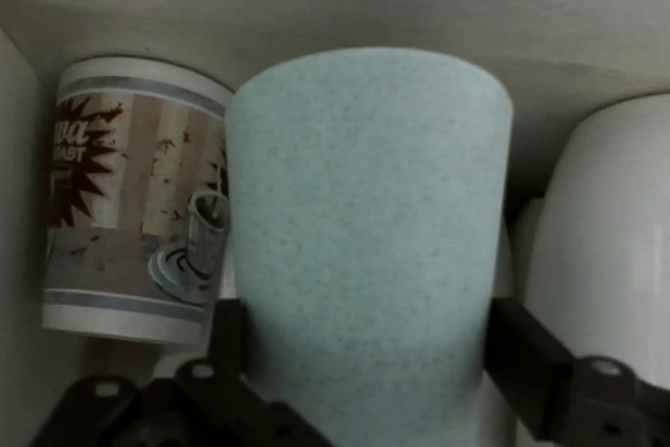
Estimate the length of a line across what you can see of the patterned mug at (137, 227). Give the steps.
Physical span ≈ 11.3 cm
Opposite edges: (130, 339), (148, 59)
Span in the image = √((148 - 130)² + (339 - 59)²) = 281 px
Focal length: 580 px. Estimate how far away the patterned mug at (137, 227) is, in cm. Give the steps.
Depth = focal length × physical span / span in the image = 580 × 11.3 / 281 = 23.3 cm
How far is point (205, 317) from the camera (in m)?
0.258
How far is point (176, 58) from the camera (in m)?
0.234
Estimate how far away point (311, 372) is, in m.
0.148
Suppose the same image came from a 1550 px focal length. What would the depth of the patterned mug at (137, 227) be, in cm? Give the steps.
Depth = focal length × physical span / span in the image = 1550 × 11.3 / 281 = 62.3 cm
